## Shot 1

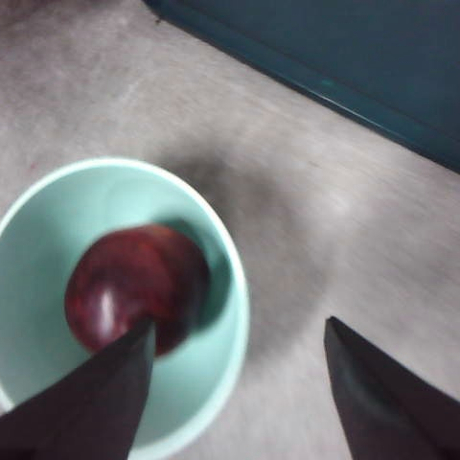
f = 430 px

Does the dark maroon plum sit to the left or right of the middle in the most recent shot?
left
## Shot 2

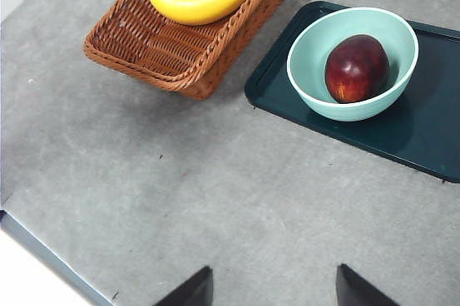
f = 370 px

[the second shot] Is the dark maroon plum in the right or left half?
right
